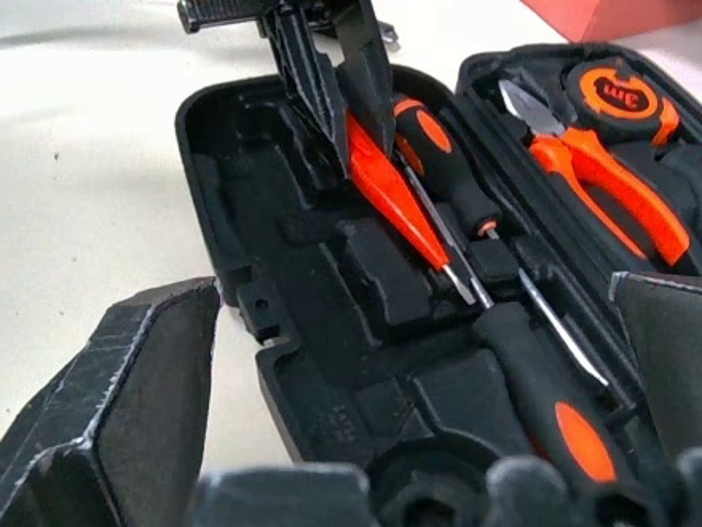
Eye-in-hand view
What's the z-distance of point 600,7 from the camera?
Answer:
40.6 centimetres, roughly.
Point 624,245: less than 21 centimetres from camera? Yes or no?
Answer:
no
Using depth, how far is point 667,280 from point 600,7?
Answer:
I'd say 38.4 centimetres.
